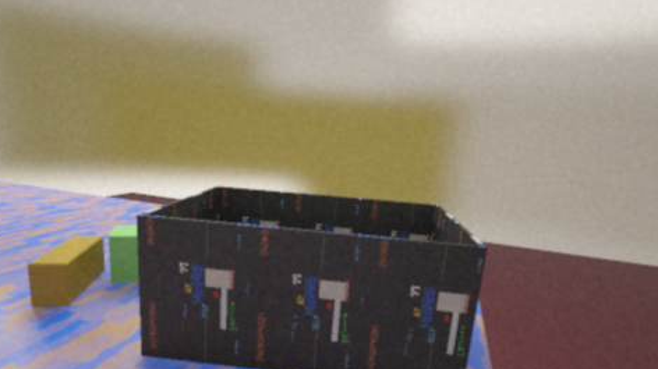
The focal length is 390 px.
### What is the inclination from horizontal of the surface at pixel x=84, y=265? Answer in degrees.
90°

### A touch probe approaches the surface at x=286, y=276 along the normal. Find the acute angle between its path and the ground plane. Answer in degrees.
0°

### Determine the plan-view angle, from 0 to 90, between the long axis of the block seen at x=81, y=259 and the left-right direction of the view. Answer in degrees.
79°

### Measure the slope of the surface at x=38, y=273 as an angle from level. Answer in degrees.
90°

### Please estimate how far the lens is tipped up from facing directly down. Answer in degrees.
82°

